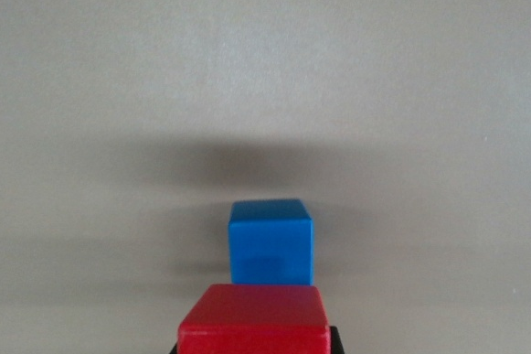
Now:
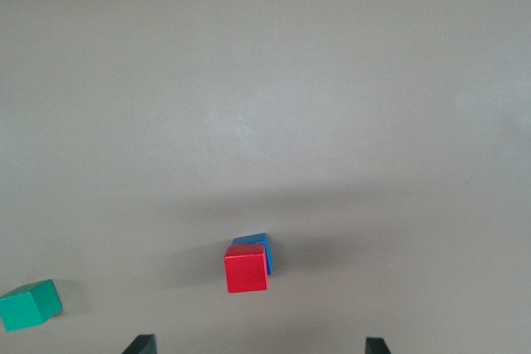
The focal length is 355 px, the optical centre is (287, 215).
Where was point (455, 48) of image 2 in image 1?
out of view
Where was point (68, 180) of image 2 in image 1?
out of view
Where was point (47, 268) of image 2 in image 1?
out of view
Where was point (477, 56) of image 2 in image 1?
out of view
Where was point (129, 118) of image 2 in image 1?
out of view
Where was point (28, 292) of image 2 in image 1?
out of view
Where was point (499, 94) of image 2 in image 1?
out of view
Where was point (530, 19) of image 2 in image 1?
out of view
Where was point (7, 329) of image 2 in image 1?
out of view
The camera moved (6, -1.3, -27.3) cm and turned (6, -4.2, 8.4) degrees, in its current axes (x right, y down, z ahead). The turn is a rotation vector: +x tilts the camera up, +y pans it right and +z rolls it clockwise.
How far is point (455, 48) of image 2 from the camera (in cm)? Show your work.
In image 1: out of view, so can't triangulate
Estimated depth ≈ 49.6 cm
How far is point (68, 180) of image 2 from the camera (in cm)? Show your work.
In image 1: out of view, so can't triangulate
Estimated depth ≈ 49.5 cm
